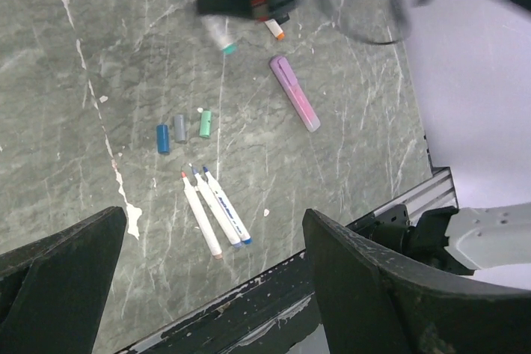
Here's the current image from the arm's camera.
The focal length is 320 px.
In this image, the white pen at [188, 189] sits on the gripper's left.
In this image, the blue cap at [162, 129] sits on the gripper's left.
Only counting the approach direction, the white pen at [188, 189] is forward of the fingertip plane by 14 cm.
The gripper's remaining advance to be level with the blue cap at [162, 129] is 19 cm.
